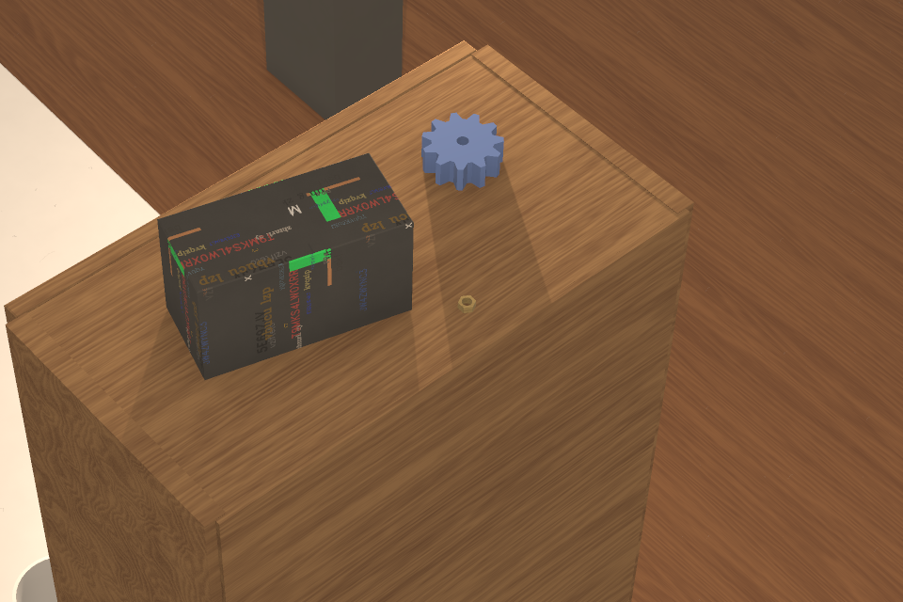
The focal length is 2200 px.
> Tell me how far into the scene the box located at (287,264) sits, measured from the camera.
1.25 metres
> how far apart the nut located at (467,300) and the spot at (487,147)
0.12 metres
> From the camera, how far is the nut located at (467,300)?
1.33 metres
